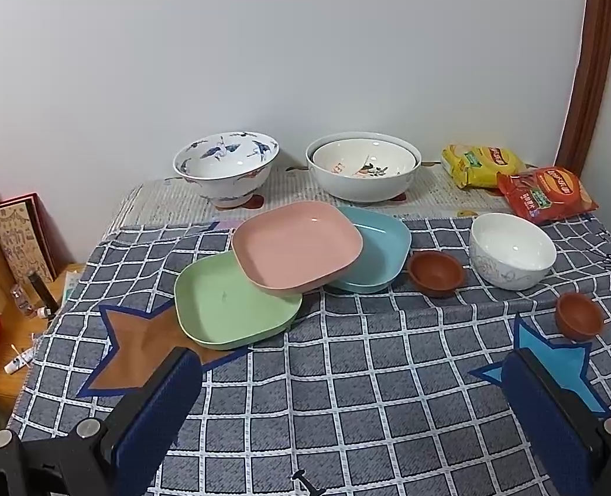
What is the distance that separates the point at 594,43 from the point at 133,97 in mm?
972

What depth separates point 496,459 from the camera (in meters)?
0.25

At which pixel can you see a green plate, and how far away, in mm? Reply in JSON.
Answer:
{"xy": [236, 304], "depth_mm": 429}

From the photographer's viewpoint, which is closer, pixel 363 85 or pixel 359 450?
pixel 359 450

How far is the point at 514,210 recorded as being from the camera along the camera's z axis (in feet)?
1.70

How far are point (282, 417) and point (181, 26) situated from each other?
62.9cm

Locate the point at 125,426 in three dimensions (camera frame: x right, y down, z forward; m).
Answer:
(-0.045, 0.042, 0.071)

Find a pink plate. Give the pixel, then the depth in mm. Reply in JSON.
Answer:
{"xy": [298, 247], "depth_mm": 448}

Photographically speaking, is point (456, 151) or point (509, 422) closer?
point (509, 422)

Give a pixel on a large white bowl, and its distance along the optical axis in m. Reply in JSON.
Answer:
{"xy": [363, 165], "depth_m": 0.665}

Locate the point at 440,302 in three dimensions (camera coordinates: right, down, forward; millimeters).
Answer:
(162, 67, 409)

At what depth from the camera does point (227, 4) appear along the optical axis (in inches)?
20.40

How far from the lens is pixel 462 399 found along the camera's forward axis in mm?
305

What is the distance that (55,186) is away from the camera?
2.226ft

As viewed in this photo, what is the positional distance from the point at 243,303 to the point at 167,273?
0.11m

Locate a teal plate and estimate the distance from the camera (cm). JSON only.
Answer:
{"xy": [380, 245], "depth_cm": 48.9}

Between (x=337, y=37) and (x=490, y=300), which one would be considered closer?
(x=490, y=300)

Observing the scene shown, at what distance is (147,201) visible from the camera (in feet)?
2.06

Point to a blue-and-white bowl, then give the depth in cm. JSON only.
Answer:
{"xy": [226, 162], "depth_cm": 65.5}

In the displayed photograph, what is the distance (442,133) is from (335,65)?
0.871 feet

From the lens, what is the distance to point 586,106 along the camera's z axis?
1.950ft

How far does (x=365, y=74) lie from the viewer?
24.02 inches

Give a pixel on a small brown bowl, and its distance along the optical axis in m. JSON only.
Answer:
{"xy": [436, 273], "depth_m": 0.437}
